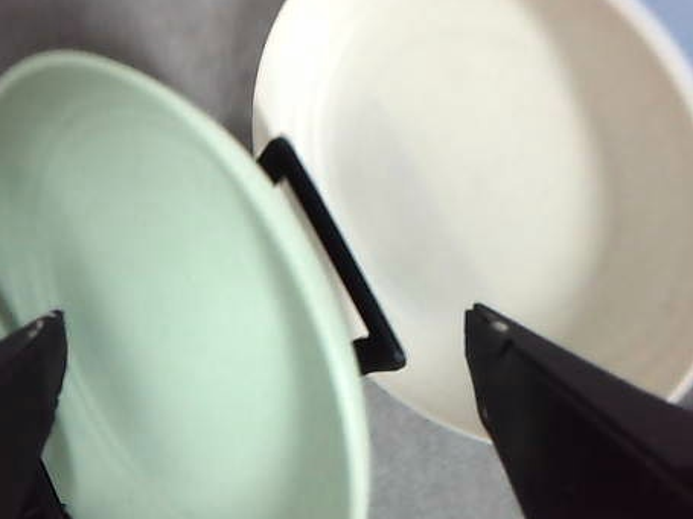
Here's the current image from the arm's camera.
Is the green plate at column 210, row 433's pixel x-coordinate greater than half the image width?
[1] no [2] yes
=> 1
To find the green plate at column 210, row 433 in a copy of this photo rotated 180 degrees, should you look on the right or left?
[1] left [2] right
=> 2
